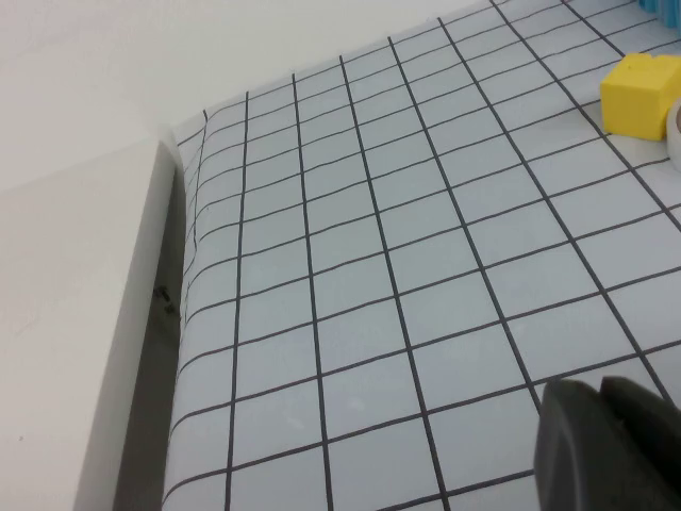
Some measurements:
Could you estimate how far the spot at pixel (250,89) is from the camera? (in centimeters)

60.8

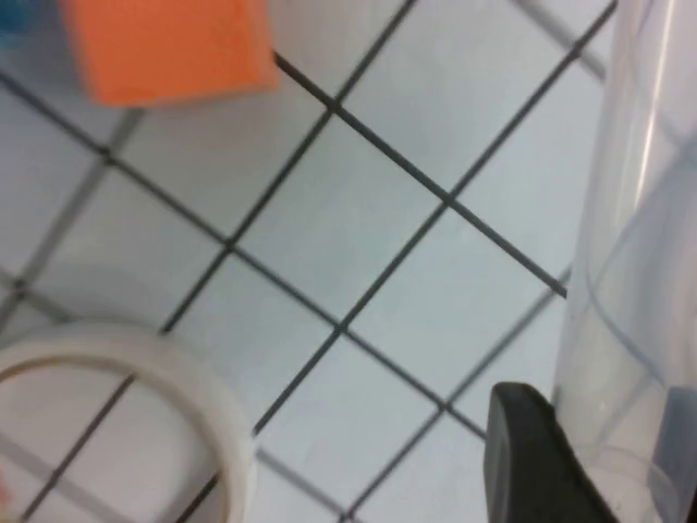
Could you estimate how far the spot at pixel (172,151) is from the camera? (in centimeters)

18.3

